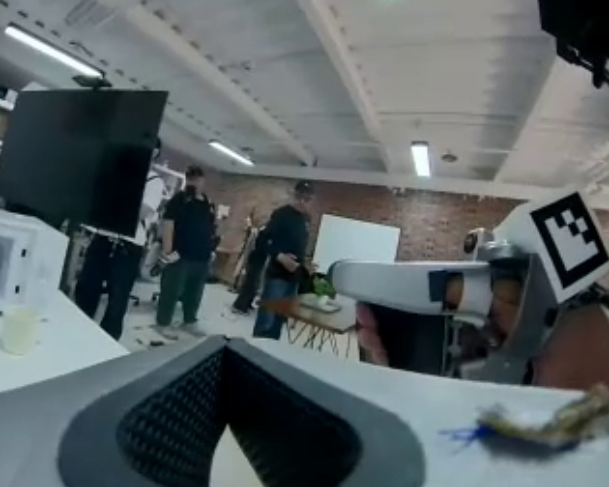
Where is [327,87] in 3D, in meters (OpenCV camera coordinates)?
(0.320, -1.804, 3.119)

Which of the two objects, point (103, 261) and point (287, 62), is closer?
point (103, 261)

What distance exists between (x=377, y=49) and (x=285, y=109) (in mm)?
1871

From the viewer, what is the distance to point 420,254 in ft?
16.249

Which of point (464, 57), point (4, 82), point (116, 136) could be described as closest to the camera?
point (116, 136)

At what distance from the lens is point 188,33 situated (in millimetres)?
2339

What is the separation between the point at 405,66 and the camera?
2.516 meters

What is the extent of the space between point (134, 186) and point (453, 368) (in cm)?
135.5

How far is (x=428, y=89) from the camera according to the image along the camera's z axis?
9.255 feet

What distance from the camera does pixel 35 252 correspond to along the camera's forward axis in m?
0.585

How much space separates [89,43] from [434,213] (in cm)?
591.0

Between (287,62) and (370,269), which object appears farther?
(287,62)

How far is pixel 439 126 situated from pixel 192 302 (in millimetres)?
3692

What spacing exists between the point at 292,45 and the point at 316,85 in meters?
0.753

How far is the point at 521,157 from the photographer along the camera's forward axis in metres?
3.665

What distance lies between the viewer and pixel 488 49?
1.999 m

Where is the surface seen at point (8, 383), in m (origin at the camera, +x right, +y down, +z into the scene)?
(-0.544, 0.307, 0.377)

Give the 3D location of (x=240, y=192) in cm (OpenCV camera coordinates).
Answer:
(-127.3, -102.1, 568.3)

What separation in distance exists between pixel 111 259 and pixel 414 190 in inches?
189.62

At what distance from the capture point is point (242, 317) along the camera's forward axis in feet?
13.305

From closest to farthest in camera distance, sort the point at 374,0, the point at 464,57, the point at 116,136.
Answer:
the point at 116,136 → the point at 374,0 → the point at 464,57

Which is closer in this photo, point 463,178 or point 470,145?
point 470,145

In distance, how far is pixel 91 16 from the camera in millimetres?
2019
